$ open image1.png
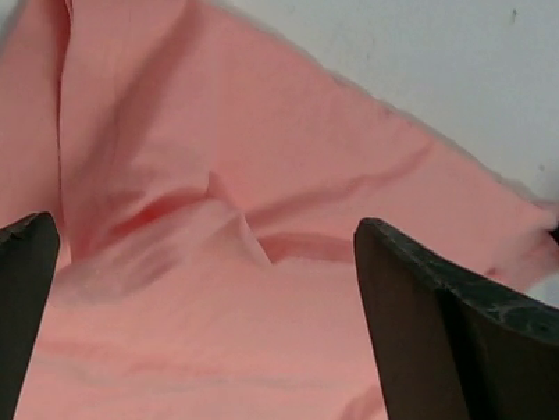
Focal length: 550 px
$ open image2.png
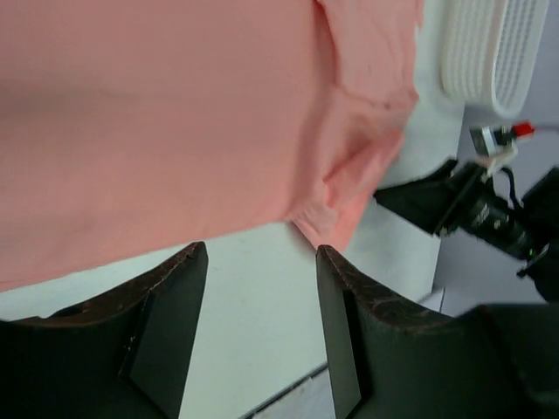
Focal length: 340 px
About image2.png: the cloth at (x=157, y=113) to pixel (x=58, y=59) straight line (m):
0.069
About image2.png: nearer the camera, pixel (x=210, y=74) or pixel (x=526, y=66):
pixel (x=210, y=74)
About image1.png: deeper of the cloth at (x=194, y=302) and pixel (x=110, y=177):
cloth at (x=194, y=302)
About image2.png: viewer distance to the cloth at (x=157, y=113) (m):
0.256
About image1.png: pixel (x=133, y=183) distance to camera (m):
0.208
